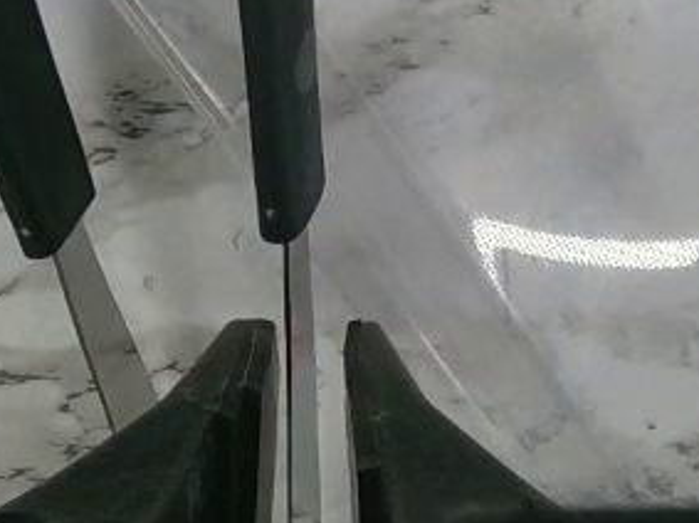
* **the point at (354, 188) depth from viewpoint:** 16.9 centimetres
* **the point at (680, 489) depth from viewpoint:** 19.6 centimetres
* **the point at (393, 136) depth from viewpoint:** 16.6 centimetres
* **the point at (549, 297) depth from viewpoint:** 17.9 centimetres
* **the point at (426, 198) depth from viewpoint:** 17.0 centimetres
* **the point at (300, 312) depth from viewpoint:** 17.8 centimetres
